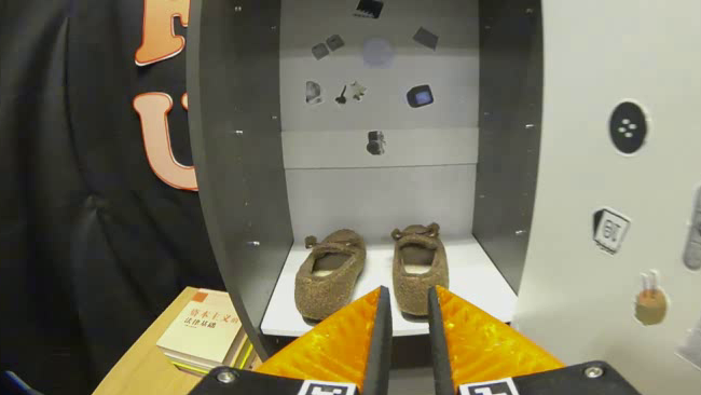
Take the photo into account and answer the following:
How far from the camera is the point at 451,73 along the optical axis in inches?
21.41

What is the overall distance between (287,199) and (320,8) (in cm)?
38.5

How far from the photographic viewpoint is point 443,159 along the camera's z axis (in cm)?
58.8

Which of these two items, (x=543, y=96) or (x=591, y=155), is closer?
(x=591, y=155)

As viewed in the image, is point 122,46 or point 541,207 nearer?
point 541,207

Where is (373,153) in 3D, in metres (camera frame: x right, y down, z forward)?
(0.039, -0.084, 0.595)

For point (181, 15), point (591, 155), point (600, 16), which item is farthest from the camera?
point (181, 15)

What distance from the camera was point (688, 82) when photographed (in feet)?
0.386

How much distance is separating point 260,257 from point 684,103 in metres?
0.487

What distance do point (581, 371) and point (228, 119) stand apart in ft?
1.295

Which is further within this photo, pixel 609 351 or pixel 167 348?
pixel 167 348

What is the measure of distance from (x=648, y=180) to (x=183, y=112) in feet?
3.113

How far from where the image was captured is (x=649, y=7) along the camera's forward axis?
0.127 m

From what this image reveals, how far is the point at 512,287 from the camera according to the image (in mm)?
445

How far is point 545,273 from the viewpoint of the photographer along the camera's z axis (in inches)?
12.50

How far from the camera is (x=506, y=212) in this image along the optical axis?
0.458m

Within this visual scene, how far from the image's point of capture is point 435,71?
0.546 metres

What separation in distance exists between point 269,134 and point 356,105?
15.9cm

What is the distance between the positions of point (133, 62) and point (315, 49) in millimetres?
628

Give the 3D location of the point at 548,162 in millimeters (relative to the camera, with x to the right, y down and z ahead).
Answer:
(188, -34, 299)

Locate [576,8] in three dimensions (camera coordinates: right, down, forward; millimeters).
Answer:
(183, -174, 205)

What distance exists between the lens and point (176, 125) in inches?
33.48

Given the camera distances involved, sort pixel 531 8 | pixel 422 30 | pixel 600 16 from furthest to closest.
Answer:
pixel 422 30 → pixel 531 8 → pixel 600 16
